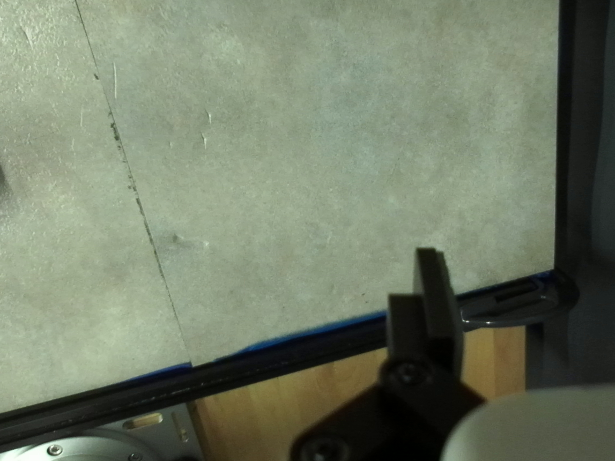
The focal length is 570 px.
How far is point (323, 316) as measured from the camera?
1.459 ft

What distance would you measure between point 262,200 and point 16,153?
5.90 inches

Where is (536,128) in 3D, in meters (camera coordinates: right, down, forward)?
(0.173, -0.077, 0.420)

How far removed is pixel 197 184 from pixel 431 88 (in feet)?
0.57

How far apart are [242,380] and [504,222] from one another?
23.9 cm

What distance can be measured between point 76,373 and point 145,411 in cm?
5.5

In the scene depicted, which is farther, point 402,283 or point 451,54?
point 402,283

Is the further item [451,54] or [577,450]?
[451,54]

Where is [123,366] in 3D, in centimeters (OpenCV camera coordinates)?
(-13.3, 10.0, 42.8)

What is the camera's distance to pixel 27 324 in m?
0.40

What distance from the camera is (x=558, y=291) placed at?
44.8 cm

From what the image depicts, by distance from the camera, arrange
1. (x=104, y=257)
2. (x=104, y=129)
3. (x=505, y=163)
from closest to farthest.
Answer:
1. (x=104, y=129)
2. (x=104, y=257)
3. (x=505, y=163)

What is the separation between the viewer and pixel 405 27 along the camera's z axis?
0.38m

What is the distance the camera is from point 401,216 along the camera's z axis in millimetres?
426

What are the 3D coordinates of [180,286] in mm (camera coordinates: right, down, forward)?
(-88, 40, 413)

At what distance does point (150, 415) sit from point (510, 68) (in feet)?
1.22

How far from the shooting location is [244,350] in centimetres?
44.1

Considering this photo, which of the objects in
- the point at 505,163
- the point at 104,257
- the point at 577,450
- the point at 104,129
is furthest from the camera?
the point at 505,163

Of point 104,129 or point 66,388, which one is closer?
point 104,129

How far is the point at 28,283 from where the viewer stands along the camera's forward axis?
39.4 cm

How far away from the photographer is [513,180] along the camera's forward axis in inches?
17.05

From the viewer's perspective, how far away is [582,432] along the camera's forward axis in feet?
0.23

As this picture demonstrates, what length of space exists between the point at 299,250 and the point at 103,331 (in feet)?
0.49
